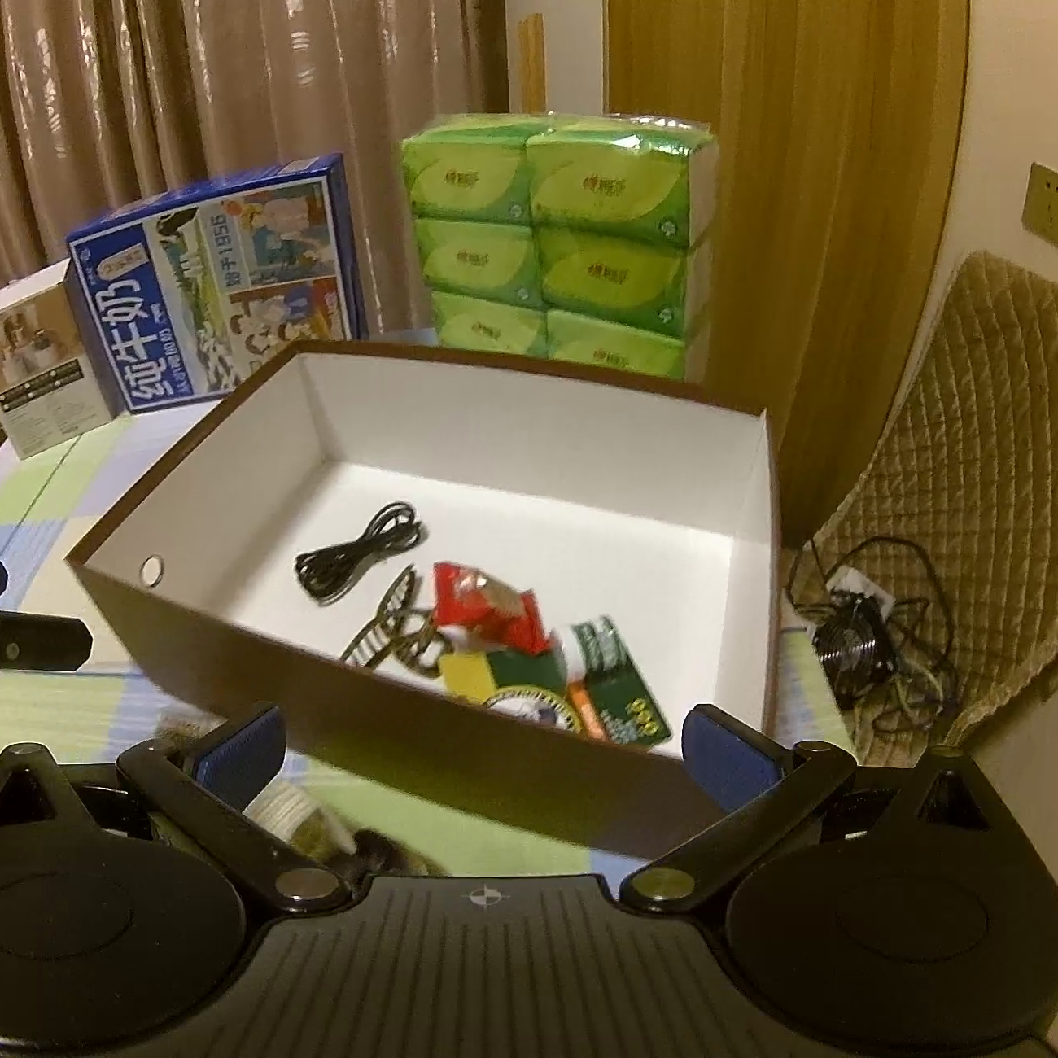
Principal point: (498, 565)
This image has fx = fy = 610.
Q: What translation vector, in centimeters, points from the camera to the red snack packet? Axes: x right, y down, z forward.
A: (-0.6, 2.1, 34.3)
